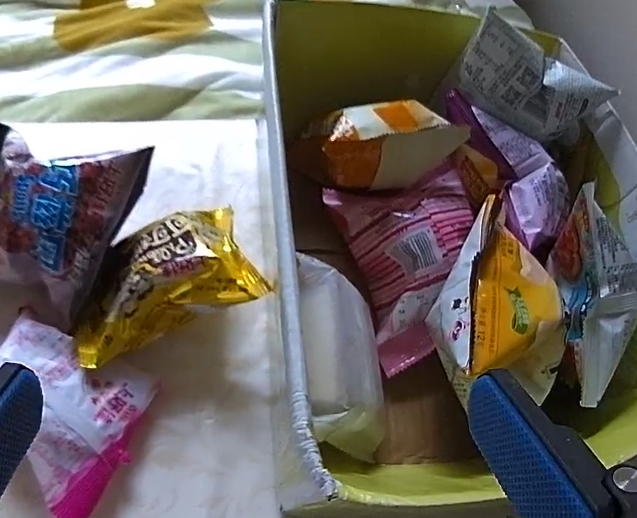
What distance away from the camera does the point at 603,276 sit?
0.245 metres

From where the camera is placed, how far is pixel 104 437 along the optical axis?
246 mm

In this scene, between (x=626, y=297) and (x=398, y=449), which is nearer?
(x=626, y=297)

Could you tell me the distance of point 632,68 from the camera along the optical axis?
84.0cm

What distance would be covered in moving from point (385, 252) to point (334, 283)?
0.193 ft

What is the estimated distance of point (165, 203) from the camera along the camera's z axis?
360mm

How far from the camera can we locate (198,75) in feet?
2.175

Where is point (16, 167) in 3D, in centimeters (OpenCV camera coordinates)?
(-17.9, -5.3, 26.1)

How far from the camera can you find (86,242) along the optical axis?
0.874ft

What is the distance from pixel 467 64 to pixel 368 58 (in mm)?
75

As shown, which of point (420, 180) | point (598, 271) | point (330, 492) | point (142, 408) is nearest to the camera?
point (330, 492)

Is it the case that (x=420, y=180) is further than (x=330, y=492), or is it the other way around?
(x=420, y=180)

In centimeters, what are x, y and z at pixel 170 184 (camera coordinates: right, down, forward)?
(-11.1, -5.6, 37.0)

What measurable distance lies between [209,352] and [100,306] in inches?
2.93

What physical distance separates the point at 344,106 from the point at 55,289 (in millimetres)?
253

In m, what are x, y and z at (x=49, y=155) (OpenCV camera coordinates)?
(-0.214, -0.082, 0.360)

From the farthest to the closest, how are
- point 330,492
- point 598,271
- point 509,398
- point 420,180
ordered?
1. point 420,180
2. point 598,271
3. point 330,492
4. point 509,398

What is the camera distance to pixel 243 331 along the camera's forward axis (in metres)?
0.325

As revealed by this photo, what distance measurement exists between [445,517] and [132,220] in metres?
0.297

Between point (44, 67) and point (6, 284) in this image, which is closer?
point (6, 284)

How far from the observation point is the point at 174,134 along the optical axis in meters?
0.401

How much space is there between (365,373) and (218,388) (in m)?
0.097

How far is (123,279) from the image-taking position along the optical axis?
11.08 inches
